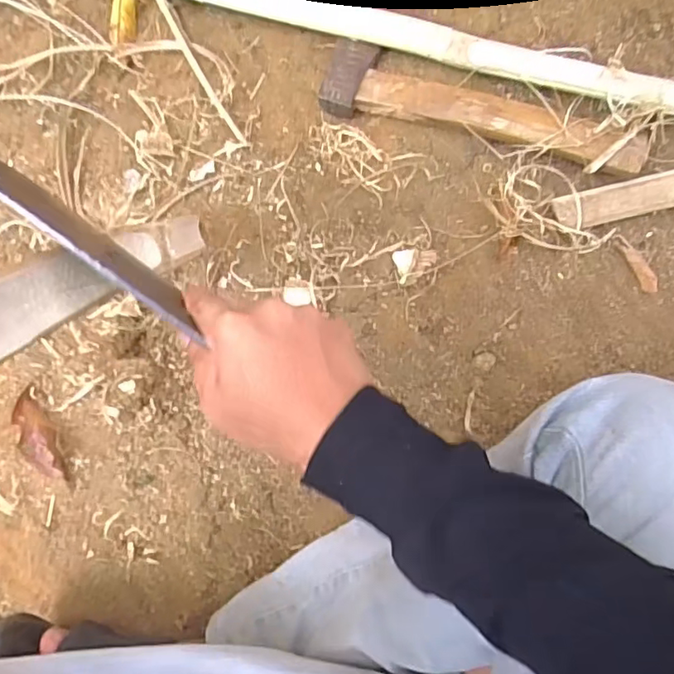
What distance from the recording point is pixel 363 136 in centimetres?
50.2

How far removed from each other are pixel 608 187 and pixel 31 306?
438 mm

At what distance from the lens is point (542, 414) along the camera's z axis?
0.375m

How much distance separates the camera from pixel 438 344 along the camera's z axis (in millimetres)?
505

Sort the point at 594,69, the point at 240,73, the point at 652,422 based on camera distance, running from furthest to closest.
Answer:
the point at 240,73
the point at 594,69
the point at 652,422

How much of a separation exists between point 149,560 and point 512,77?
0.528 metres

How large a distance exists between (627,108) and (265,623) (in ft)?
1.637

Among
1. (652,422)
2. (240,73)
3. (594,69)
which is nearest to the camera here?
(652,422)

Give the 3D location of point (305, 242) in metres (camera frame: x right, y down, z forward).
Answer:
(-0.028, -0.084, 0.515)

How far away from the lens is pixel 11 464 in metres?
0.545

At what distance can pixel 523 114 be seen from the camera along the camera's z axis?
0.482 metres

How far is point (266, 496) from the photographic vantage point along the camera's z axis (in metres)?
0.523

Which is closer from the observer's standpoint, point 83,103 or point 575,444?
point 575,444

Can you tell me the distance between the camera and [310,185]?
51.6 centimetres

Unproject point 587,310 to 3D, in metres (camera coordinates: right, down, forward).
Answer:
(0.212, -0.022, 0.493)

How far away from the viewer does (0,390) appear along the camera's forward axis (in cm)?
54.9

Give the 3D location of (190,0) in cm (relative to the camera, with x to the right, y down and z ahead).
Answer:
(-13.5, -30.9, 53.6)

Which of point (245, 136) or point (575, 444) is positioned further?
point (245, 136)

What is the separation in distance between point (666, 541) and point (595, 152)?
0.304 meters

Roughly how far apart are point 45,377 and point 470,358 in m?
0.390

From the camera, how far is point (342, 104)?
0.495 meters

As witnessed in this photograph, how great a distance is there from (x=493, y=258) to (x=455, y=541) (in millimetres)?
288
